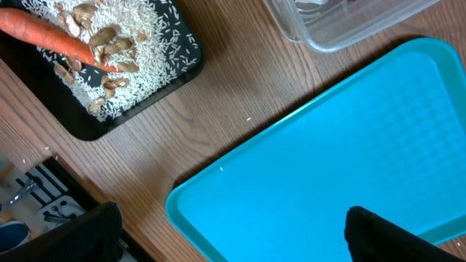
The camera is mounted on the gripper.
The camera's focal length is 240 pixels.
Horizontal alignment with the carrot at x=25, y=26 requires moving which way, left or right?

left

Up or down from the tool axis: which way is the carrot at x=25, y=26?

up

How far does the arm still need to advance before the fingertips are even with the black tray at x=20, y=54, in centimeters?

roughly 21.3 centimeters

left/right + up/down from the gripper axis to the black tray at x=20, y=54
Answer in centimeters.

left: 24.9 centimeters and up: 3.3 centimeters

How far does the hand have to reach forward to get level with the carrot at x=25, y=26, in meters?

roughly 0.197 meters

